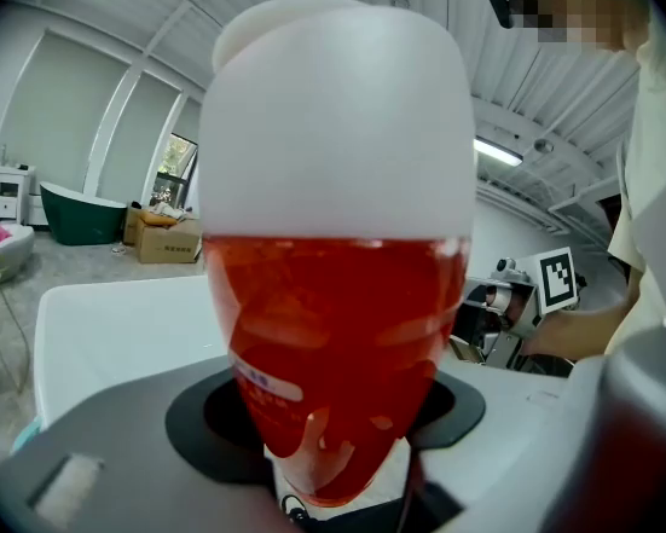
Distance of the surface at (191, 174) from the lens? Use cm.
262.5 cm
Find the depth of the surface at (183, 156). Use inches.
94.1 in
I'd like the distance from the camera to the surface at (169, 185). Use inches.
96.0 in
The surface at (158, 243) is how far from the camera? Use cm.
160.8 cm
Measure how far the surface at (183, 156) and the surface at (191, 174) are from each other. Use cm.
37.0 cm
